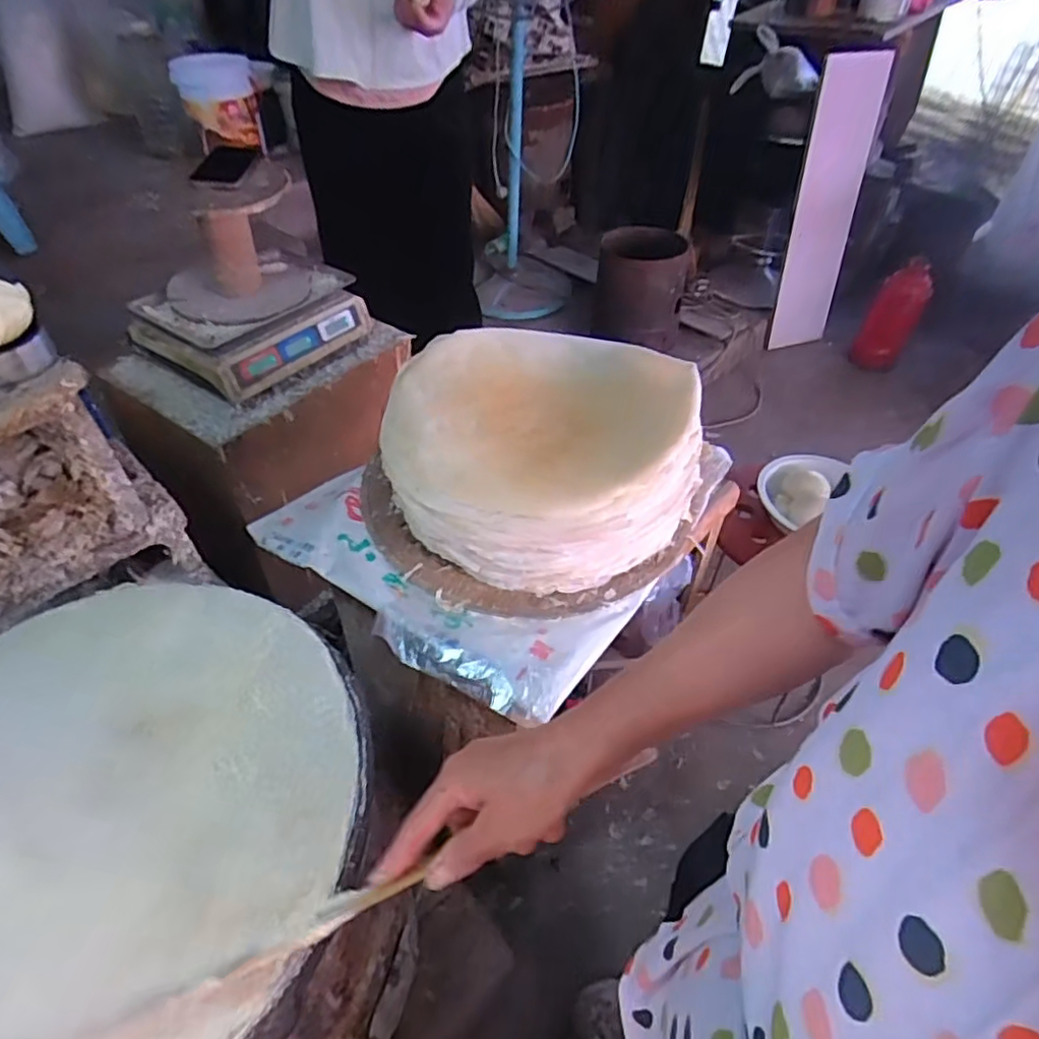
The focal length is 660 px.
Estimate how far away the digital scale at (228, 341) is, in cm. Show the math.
Edge pixels: (159, 358), (330, 267)
Physical size ~ 35.3 cm
Apparent size = sqrt((330 - 159)**2 + (358 - 267)**2) = 194 px
Depth = focal length * physical size / apparent size = 660 * 35.3 / 194 = 120.1 cm
